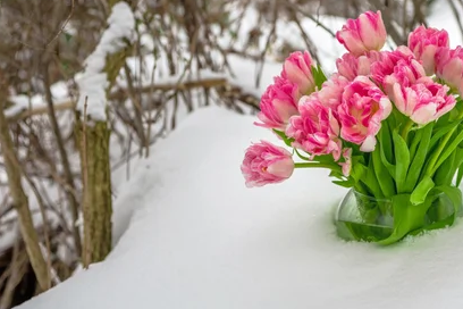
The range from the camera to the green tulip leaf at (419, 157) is one hundred thirteen centimetres.
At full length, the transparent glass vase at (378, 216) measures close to fifteen centimetres.
